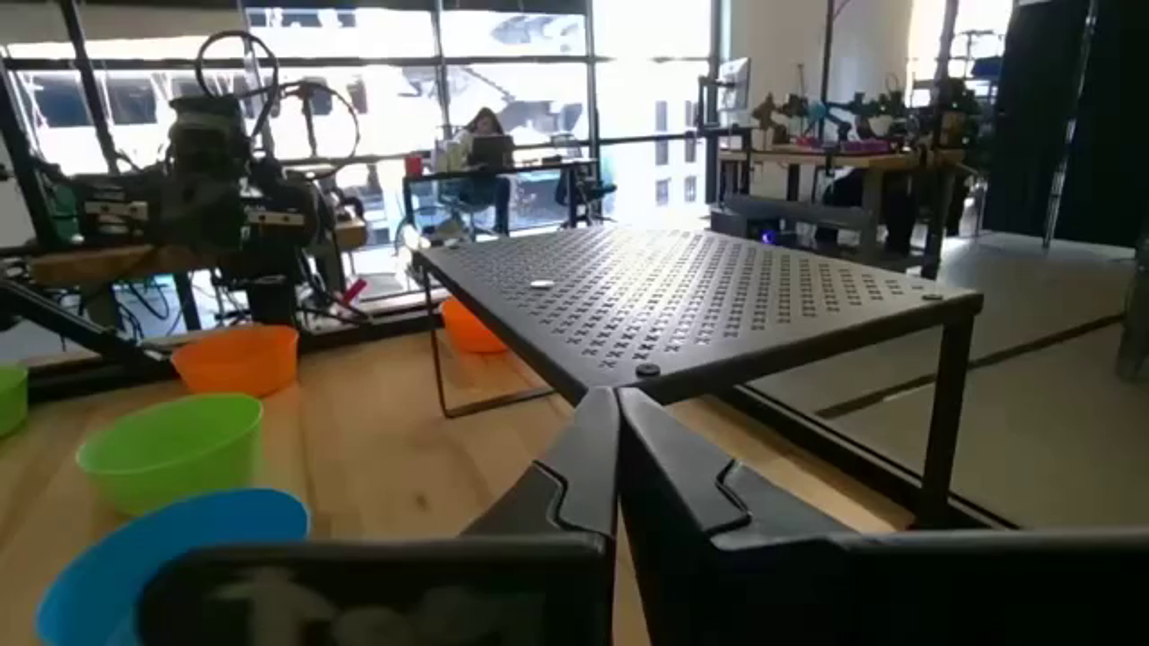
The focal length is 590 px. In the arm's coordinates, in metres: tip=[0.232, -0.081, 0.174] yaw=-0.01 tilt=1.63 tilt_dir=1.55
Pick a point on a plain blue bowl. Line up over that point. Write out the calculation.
Plain blue bowl: pixel (85, 618)
Spot straight below the gripper: below the image
Gap right in the image: about -0.269 m
Gap up in the image: about 0.136 m
Image right, in the arm's axes = (cos(yaw), sin(yaw)) = (cos(-0.01), sin(-0.01)) = (1.000, -0.010)
Image up, in the arm's axes = (-sin(yaw), cos(yaw)) = (0.010, 1.000)
Move = gap right * image right + gap up * image up = -0.269 * (1.000, -0.010) + 0.136 * (0.010, 1.000) = (-0.268, 0.139) m
Goal = tip + move = (0.232, -0.081) + (-0.268, 0.139) = (-0.036, 0.058) m
Length of the move = sqrt((-0.268)^2 + 0.139^2) = 0.302 m
Lined up to begin with (within 0.02 m)? 0.302 >= 0.02, so no
